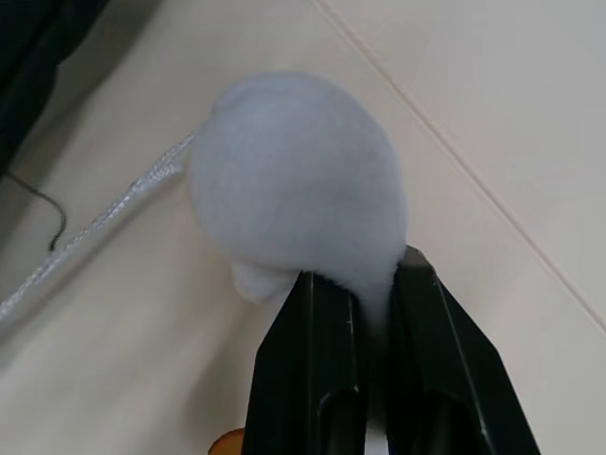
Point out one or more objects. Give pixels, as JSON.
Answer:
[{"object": "cord", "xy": [76, 243]}]

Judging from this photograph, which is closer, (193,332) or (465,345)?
(465,345)

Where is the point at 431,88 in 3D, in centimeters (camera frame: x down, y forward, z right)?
(-5.3, 17.0, 4.8)

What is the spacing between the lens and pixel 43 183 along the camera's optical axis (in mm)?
112

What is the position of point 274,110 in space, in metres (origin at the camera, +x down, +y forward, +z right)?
(-0.022, 0.085, -0.005)

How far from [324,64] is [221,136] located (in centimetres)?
7.6

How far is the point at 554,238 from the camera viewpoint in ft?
0.596

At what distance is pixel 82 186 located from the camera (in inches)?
4.48

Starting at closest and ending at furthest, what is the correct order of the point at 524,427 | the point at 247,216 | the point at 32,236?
the point at 524,427
the point at 247,216
the point at 32,236

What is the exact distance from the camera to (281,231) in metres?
0.079

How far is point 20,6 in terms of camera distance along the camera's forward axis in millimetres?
93

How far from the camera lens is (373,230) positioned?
0.074 metres

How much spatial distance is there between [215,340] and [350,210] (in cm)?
6.0

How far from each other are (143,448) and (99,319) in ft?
0.106

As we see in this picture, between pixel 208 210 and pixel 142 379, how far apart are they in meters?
0.049

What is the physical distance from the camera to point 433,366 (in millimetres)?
63

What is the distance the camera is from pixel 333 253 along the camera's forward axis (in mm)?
74

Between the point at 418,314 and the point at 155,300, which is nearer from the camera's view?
the point at 418,314
